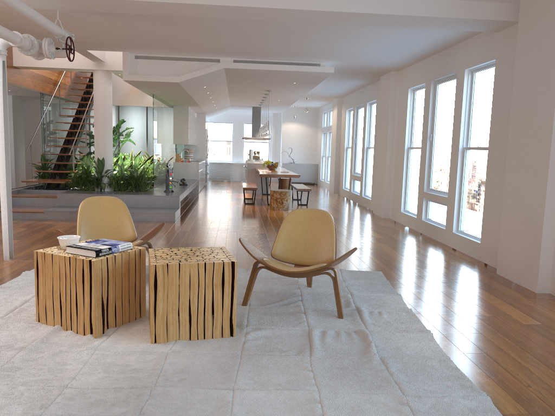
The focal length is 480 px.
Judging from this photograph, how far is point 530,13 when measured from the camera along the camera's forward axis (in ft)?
15.1

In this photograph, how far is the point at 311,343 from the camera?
3075 mm

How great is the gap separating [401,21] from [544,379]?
12.4 ft

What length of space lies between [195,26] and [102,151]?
3935 millimetres

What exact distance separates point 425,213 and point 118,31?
16.9 feet

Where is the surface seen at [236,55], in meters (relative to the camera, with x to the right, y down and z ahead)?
(-0.66, -2.43, 7.66)

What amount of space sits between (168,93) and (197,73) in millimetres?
2001

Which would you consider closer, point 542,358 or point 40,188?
point 542,358

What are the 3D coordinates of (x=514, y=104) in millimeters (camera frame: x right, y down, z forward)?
(2389, -1040, 4843)

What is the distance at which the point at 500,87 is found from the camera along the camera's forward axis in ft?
17.5

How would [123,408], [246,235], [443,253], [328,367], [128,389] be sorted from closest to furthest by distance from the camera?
[123,408], [128,389], [328,367], [443,253], [246,235]

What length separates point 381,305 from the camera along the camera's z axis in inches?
156

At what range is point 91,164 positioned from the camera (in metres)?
9.01

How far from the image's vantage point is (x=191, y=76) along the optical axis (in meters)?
7.77

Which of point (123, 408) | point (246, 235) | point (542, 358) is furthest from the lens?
point (246, 235)

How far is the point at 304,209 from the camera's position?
4.26 meters

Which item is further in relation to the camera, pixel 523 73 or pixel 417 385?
pixel 523 73

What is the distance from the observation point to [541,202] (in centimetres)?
439

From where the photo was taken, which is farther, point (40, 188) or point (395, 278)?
point (40, 188)

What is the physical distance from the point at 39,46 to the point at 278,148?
1298cm

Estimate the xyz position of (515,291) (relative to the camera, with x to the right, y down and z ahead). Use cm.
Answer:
(222, 78, 448)

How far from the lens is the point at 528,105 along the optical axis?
4.62 meters

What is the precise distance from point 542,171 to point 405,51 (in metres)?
3.30
